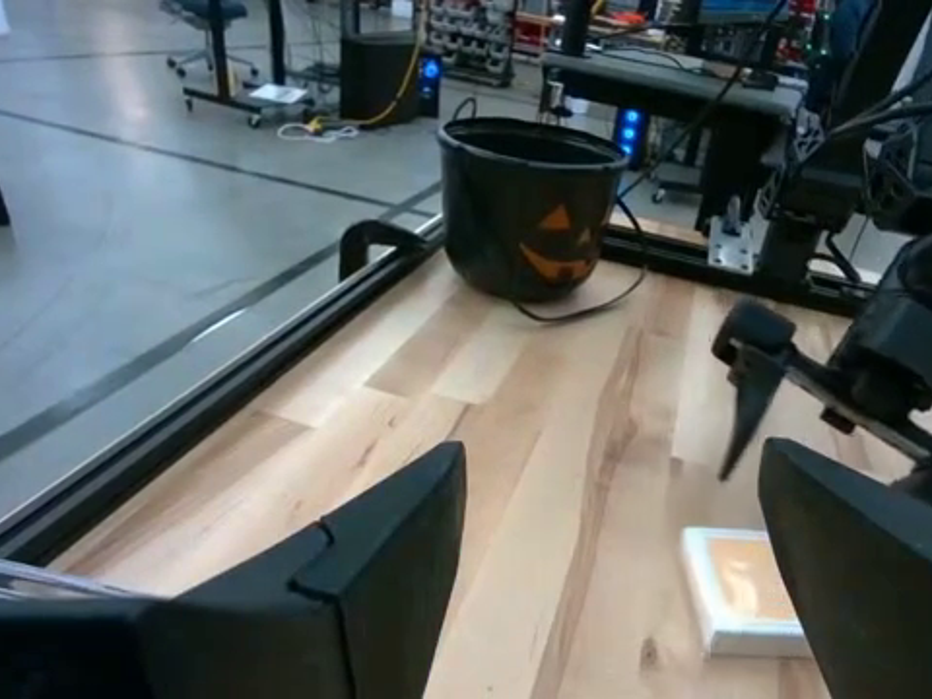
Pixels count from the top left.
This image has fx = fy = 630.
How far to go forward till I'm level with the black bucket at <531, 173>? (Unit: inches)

I'd say 16.8 in.

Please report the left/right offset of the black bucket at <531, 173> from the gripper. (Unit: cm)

3.6 cm left, approximately.

